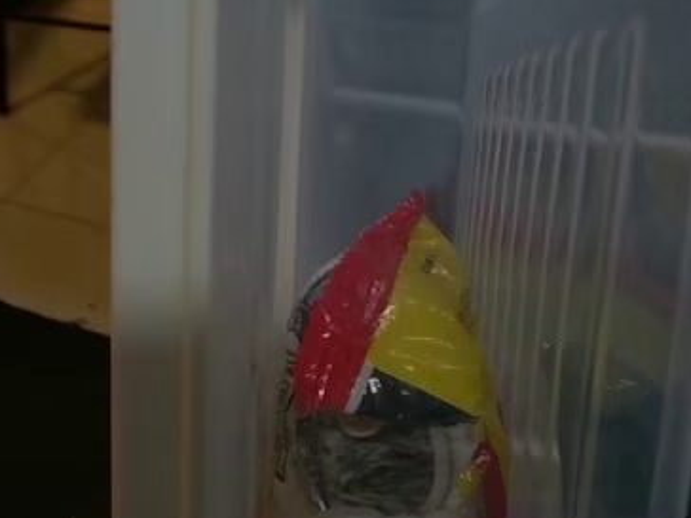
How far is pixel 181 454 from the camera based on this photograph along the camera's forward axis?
7.0cm

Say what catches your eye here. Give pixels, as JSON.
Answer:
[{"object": "bin", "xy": [185, 262]}]

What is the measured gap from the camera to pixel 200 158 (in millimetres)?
66

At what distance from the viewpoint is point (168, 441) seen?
0.230 ft

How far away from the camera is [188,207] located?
66 millimetres

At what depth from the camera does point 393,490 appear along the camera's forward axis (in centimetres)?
7.8

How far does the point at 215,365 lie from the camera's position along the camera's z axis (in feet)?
0.240
